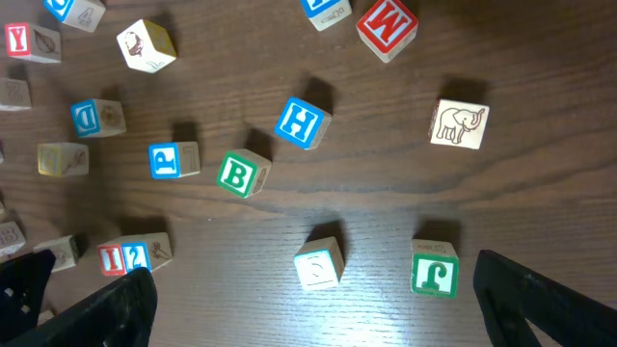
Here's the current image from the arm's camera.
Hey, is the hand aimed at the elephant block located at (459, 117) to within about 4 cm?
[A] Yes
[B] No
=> [B] No
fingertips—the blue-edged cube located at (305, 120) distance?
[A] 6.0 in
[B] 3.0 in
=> [A] 6.0 in
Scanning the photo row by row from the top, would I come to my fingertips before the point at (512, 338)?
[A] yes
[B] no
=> [A] yes
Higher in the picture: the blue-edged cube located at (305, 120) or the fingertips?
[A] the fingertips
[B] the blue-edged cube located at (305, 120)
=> [B] the blue-edged cube located at (305, 120)
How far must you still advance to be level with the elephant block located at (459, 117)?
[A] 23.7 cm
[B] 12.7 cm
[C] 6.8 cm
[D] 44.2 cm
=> [B] 12.7 cm
